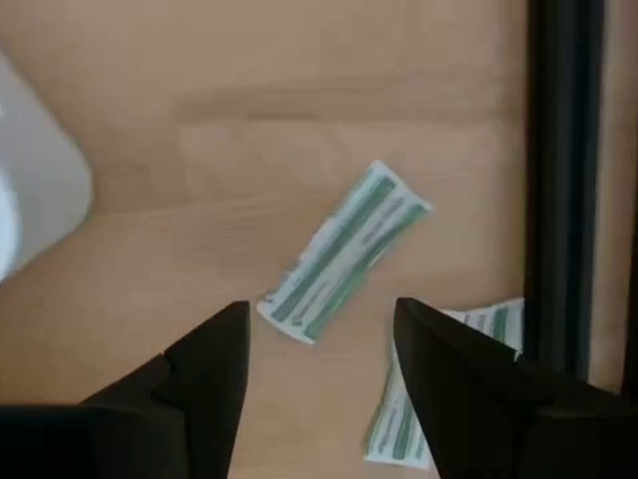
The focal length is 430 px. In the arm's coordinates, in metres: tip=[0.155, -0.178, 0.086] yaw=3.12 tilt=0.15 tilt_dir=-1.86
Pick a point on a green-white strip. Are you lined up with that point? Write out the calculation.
Green-white strip: pixel (344, 253)
Going straight down, the gripper lands at: (295, 240)
Gap right in the picture ~ 0.023 m
Gap up in the picture ~ -0.006 m
Picture right, in the arm's axes = (cos(yaw), sin(yaw)) = (cos(3.12), sin(3.12)) = (-1.000, 0.022)
Picture up, in the arm's axes = (-sin(yaw), cos(yaw)) = (-0.022, -1.000)
Move = gap right * picture right + gap up * picture up = 0.023 * (-1.000, 0.022) + (-0.006) * (-0.022, -1.000) = (-0.023, 0.007) m
Target = tip + move = (0.155, -0.178) + (-0.023, 0.007) = (0.132, -0.171) m
Length of the move = sqrt((-0.023)**2 + 0.007**2) = 0.024 m
Lined up (within 0.02 m)? 0.024 >= 0.02, so no
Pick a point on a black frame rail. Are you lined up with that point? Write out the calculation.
Black frame rail: pixel (565, 173)
Going straight down, the gripper lands at: (295, 240)
Gap right in the picture ~ 0.115 m
Gap up in the picture ~ 0.031 m
Picture right, in the arm's axes = (cos(yaw), sin(yaw)) = (cos(3.12), sin(3.12)) = (-1.000, 0.022)
Picture up, in the arm's axes = (-sin(yaw), cos(yaw)) = (-0.022, -1.000)
Move = gap right * picture right + gap up * picture up = 0.115 * (-1.000, 0.022) + 0.031 * (-0.022, -1.000) = (-0.116, -0.028) m
Target = tip + move = (0.155, -0.178) + (-0.116, -0.028) = (0.039, -0.206) m
Length of the move = sqrt((-0.116)**2 + (-0.028)**2) = 0.119 m
Lined up (within 0.02 m)? 0.119 >= 0.02, so no
